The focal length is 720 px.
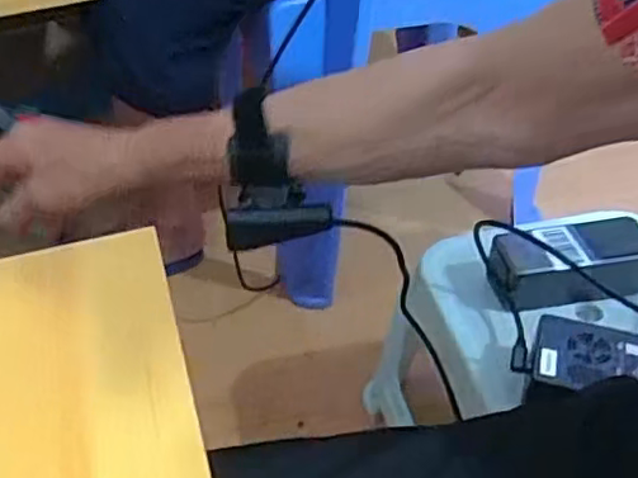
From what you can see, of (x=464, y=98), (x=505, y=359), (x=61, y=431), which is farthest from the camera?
(x=505, y=359)

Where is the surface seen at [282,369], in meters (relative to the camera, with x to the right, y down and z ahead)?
(-0.048, 0.164, 0.902)

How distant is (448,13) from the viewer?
0.826m

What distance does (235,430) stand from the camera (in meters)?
0.841

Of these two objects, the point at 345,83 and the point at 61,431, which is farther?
the point at 345,83

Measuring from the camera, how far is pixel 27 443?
30.4cm

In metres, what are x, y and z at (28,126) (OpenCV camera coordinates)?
(-0.186, -0.073, 0.441)

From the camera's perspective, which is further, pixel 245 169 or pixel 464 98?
pixel 245 169

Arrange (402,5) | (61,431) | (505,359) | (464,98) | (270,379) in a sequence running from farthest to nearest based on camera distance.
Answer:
(270,379) > (402,5) > (505,359) > (464,98) > (61,431)

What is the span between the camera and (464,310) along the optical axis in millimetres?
649

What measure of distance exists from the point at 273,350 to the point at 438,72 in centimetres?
61.9

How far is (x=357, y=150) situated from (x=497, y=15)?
1.711ft

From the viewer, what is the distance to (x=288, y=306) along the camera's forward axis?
0.996 meters

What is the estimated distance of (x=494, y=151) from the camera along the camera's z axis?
0.404 meters

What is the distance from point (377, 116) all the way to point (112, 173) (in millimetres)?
161

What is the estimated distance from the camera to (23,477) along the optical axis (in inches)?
11.43

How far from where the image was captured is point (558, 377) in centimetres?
54.4

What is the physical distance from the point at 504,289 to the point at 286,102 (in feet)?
1.019

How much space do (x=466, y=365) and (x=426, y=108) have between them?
278mm

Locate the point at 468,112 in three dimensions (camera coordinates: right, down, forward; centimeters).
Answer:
(7.7, -6.7, 39.3)

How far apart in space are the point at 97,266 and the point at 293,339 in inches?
23.77

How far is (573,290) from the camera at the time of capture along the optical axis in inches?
25.51

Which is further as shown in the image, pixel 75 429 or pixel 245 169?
pixel 245 169
